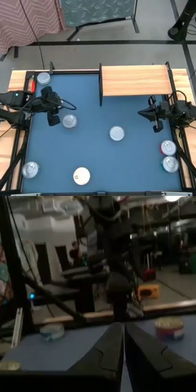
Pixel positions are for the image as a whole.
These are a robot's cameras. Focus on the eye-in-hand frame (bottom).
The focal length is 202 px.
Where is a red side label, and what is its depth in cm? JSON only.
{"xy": [169, 327], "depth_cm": 55.4}
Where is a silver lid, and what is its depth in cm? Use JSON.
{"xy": [53, 331], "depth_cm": 67.9}
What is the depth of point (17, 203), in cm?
498.3
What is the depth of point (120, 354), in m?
0.07
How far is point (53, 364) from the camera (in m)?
0.52
